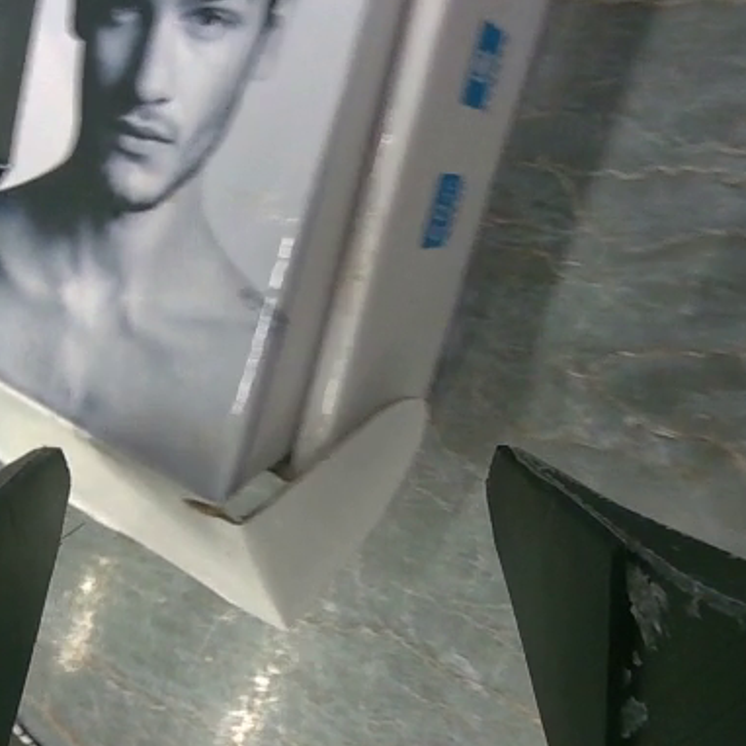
[request] How far must the end effector move forward until its tips are level with the box at (332,165)?
[reply] 2.8 centimeters
[request] How far should you strafe to line up with the box at (332,165)?
[reply] 1.0 centimeters right
